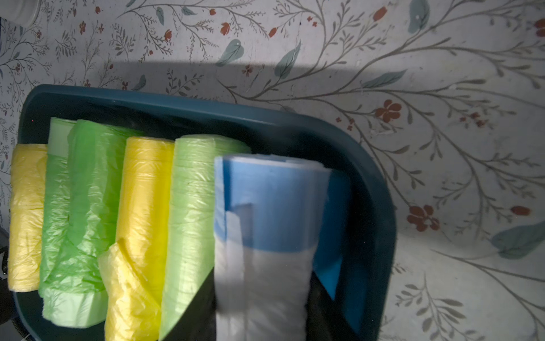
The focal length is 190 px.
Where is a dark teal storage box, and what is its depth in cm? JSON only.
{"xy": [61, 101], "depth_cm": 19.2}
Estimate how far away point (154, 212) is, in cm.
12.2
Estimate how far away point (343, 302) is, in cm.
11.8
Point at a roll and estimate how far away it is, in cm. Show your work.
Position in the image: (190, 250)
Endpoints: (161, 309), (215, 135)
Size in the image = √((215 − 161)² + (309 − 135)²) = 182 px
True size ≈ 10.1 cm
Depth = focal length × true size ÷ size in the image = 190 × 10.1 ÷ 182 = 10.5 cm
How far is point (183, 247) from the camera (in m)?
0.10
